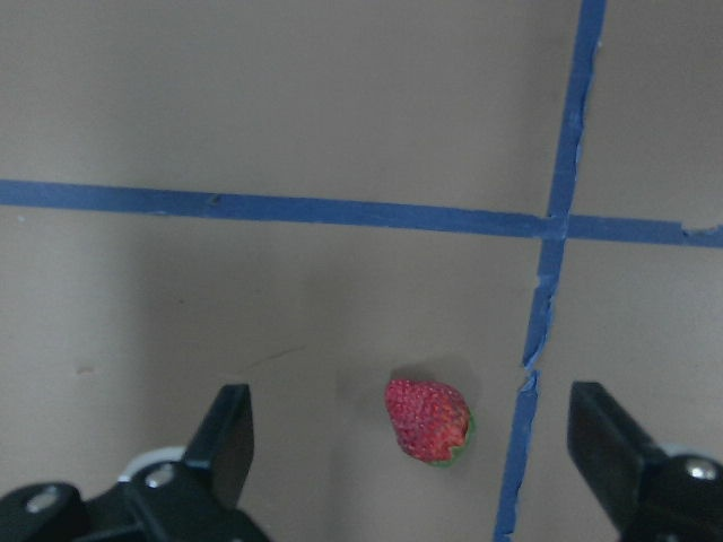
closer to camera: the spot at column 611, row 437 or the spot at column 539, row 71?
Options: the spot at column 611, row 437 | the spot at column 539, row 71
the spot at column 611, row 437
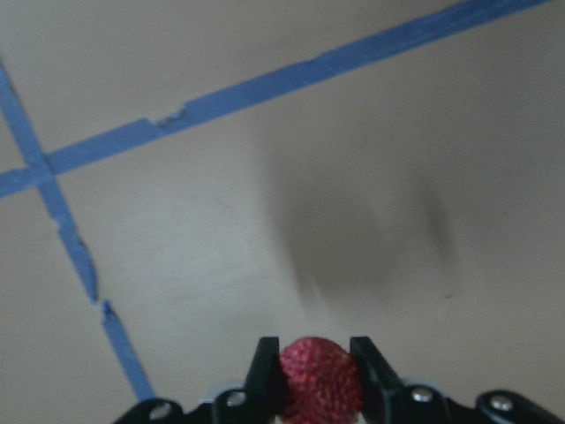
closer to camera: the spot at column 105, row 311 or the spot at column 269, row 346?
Options: the spot at column 105, row 311 | the spot at column 269, row 346
the spot at column 269, row 346
